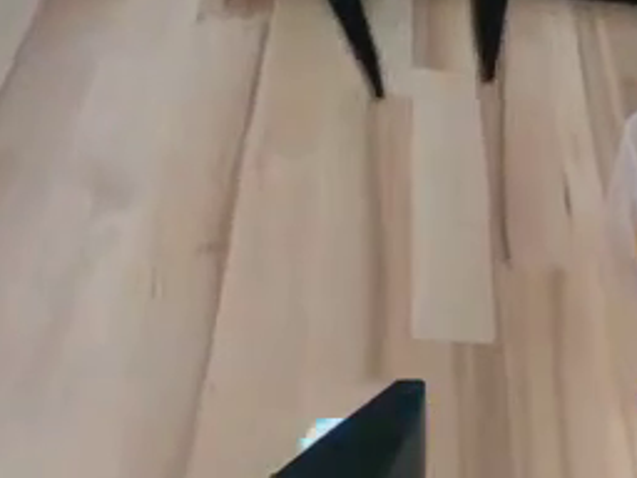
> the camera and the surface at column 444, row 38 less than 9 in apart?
nope
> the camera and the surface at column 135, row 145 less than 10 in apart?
nope
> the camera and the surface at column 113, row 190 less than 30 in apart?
yep
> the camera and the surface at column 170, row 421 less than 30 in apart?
yep
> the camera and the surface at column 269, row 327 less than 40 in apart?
yep
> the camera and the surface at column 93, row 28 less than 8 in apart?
nope
